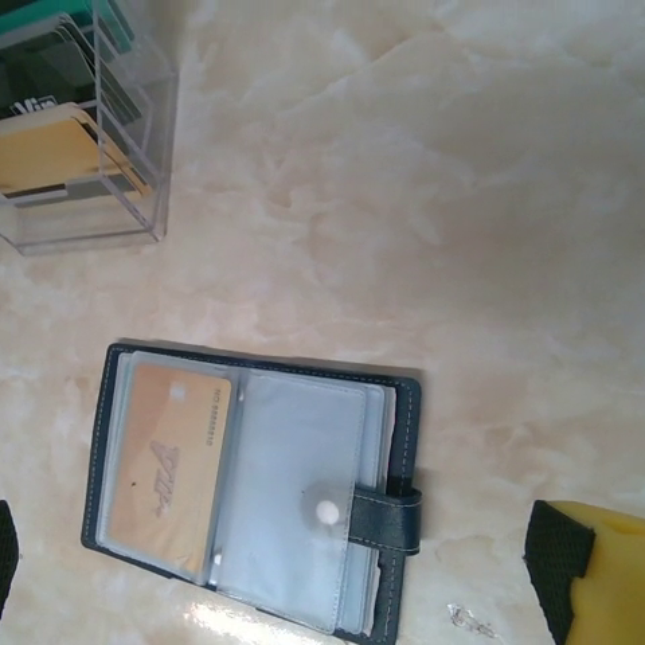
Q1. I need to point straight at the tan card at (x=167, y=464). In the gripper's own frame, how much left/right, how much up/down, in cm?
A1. Left 4.7cm, down 8.9cm.

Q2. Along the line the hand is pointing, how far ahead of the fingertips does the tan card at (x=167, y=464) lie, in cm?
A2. ~12.2cm.

